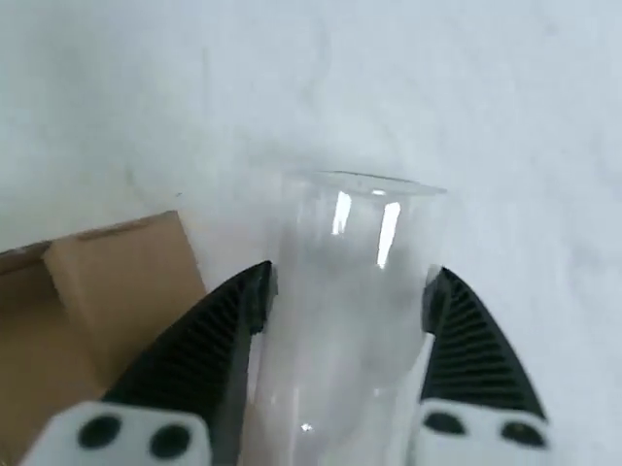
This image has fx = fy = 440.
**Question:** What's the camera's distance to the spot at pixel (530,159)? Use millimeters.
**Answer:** 144 mm

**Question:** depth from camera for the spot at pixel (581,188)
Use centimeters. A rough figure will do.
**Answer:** 14 cm

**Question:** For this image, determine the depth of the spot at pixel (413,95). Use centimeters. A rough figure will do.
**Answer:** 15 cm

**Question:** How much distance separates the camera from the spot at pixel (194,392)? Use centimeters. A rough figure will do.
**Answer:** 9 cm

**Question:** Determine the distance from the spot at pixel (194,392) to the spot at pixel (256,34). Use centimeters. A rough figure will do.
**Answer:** 12 cm

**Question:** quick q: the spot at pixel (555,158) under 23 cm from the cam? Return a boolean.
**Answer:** true

